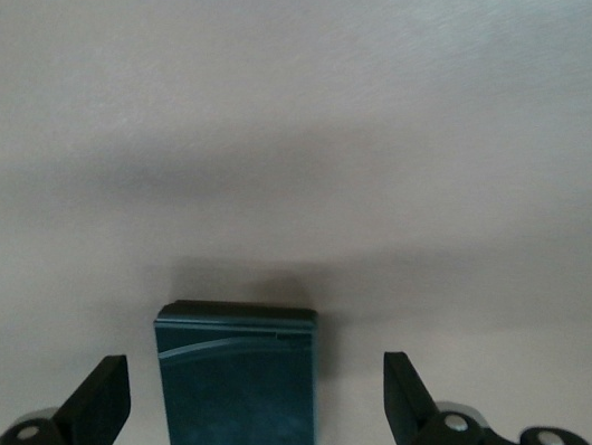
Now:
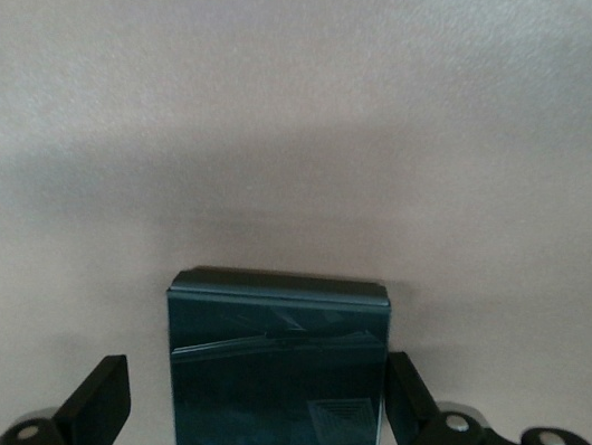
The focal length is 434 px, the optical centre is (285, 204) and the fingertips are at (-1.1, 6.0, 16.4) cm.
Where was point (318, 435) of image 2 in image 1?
[274, 426]
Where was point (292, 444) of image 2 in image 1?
[255, 433]
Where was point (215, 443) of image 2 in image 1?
[197, 431]
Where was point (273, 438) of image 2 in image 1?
[240, 428]
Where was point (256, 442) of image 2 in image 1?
[228, 430]
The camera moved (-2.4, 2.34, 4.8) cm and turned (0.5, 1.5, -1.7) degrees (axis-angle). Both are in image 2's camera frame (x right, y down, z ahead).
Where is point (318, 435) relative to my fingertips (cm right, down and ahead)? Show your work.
Match in image 1: (274, 426)
Lens distortion: small
With the camera's turn undone = (274, 426) rotated by (-0.5, -1.5, 1.7) degrees = (256, 430)
Shift in x = 256 − 318 = -62 px
Pixels from centre = 256 − 285 = -29 px
Depth = (focal length × move right − pixels from centre × move ahead) / shift = (434 × (-2.4) − (-29) × 4.8) / (-62) = (-1041.6 − (-139.2)) / (-62) = -902.4 / (-62) = 14.6 cm
Right of the camera = (x − centre x) × depth / focal length = (318 − 285) × 14.6 / 434 = 1.1 cm
Down from the camera = (y − centre y) × depth / focal length = (435 − 204) × 14.6 / 434 = 7.8 cm
From the fingertips = (right, down, depth) − fingertips = (1.1, 7.8, 14.6) − (-1.1, 6.0, 16.4) = (2.2, 1.8, -1.8) cm
If I closed now, would that point be between the fingertips? maybe
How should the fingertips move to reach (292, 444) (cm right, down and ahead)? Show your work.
Match in image 1: (255, 433)
Lens distortion: small
With the camera's turn undone = (255, 433) rotated by (-0.5, -1.5, 1.7) degrees = (237, 437)
Shift in x = 237 − 292 = -55 px
Pixels from centre = 237 − 285 = -48 px
Depth = (focal length × move right − pixels from centre × move ahead) / shift = (434 × (-2.4) − (-48) × 4.8) / (-55) = (-1041.6 − (-230.4)) / (-55) = -811.2 / (-55) = 14.7 cm
Right of the camera = (x − centre x) × depth / focal length = (292 − 285) × 14.7 / 434 = 0.2 cm
Down from the camera = (y − centre y) × depth / focal length = (444 − 204) × 14.7 / 434 = 8.1 cm
From the fingertips = (right, down, depth) − fingertips = (0.2, 8.1, 14.7) − (-1.1, 6.0, 16.4) = (1.3, 2.1, -1.7) cm
If I closed now, would that point be between the fingertips? no
